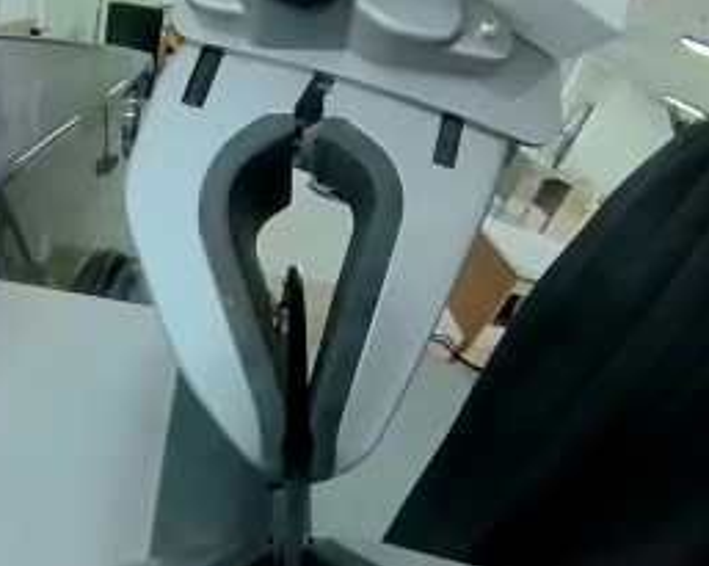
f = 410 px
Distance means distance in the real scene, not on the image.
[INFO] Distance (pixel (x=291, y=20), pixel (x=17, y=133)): 17.5 centimeters.
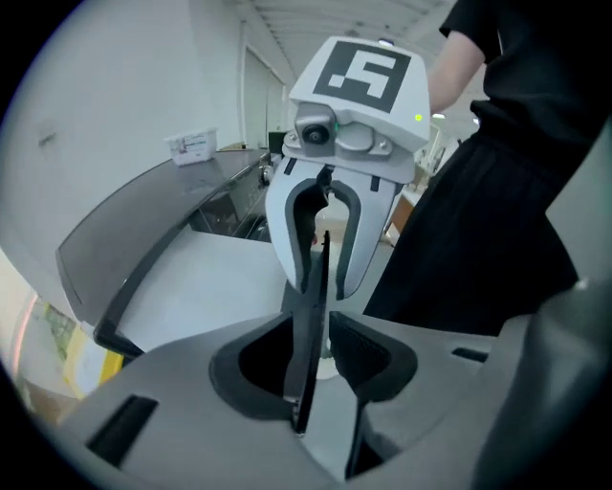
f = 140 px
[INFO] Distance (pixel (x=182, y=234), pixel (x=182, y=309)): 12.9 centimeters.
